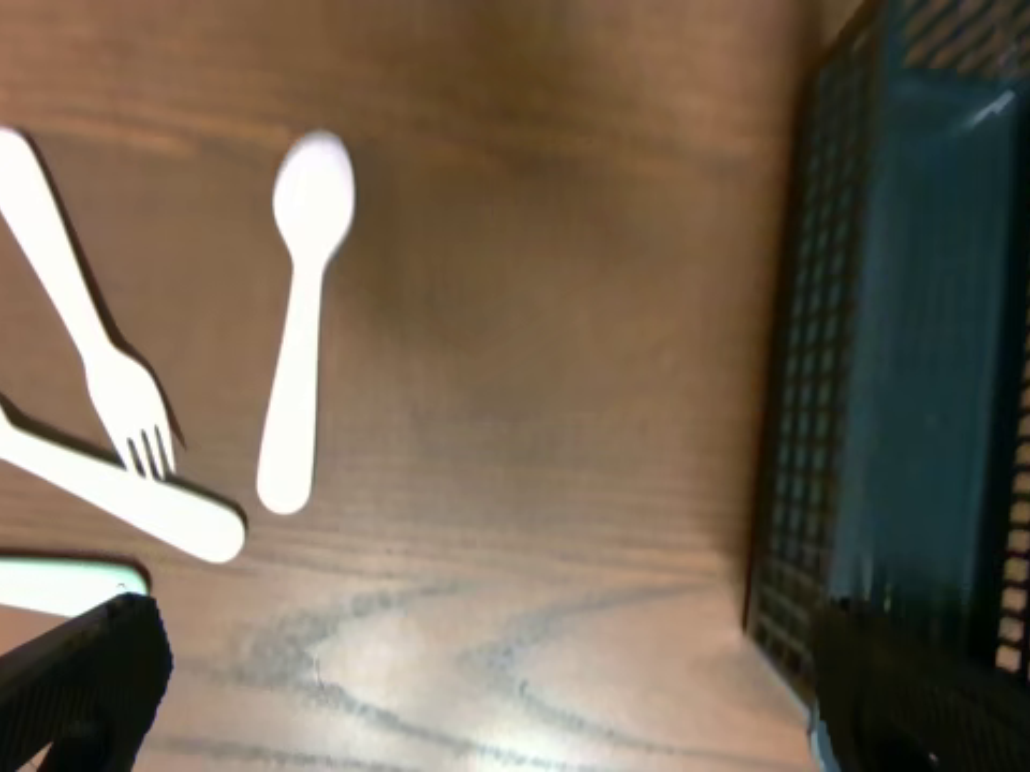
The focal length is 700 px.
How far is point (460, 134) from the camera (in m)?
0.30
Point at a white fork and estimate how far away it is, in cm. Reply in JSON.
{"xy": [125, 395], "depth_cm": 28.7}
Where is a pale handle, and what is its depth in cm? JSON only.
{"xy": [50, 586], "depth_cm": 28.4}
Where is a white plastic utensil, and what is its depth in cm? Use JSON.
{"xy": [312, 200], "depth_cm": 29.2}
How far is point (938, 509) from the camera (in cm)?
30.7
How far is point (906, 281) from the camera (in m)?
0.31
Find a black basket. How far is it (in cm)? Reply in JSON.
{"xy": [960, 496], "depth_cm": 30.7}
